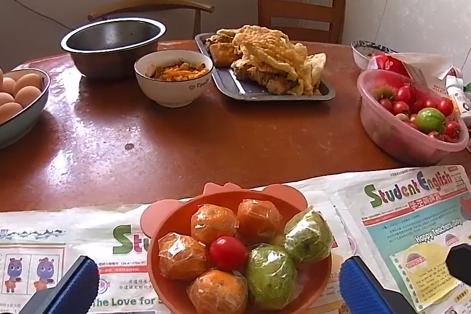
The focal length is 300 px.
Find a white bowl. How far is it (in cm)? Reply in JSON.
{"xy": [164, 92], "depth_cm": 39.1}
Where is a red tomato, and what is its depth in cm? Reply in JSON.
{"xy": [227, 252], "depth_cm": 23.0}
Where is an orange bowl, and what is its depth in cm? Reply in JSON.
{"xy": [170, 214], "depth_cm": 26.4}
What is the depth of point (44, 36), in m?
0.96
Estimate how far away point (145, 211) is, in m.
0.27
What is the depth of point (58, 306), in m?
0.08
